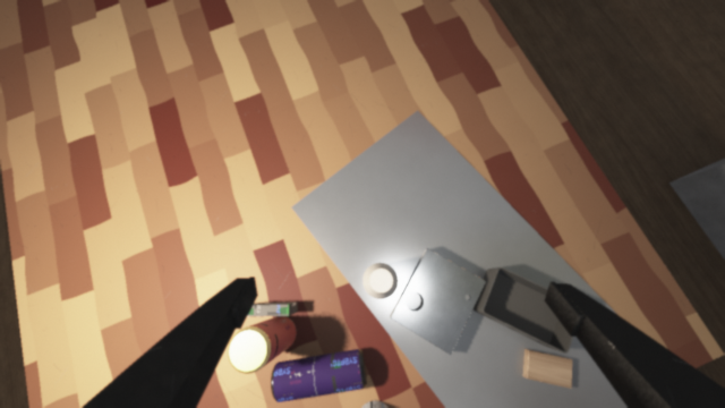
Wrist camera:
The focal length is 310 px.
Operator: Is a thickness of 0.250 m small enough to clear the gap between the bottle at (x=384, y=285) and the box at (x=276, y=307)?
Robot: no
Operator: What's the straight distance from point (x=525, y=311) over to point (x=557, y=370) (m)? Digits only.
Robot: 0.089
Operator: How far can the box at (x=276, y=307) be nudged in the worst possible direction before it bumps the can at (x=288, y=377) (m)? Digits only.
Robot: 0.065
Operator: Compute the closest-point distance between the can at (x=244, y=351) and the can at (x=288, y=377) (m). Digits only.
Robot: 0.012
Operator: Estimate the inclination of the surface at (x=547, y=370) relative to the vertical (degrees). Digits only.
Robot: 90
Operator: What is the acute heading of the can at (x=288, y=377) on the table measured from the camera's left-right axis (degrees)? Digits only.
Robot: 9
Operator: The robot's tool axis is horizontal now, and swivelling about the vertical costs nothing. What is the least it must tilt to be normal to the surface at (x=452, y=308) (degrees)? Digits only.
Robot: 90
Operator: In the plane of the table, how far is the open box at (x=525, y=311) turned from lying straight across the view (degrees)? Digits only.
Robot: 26
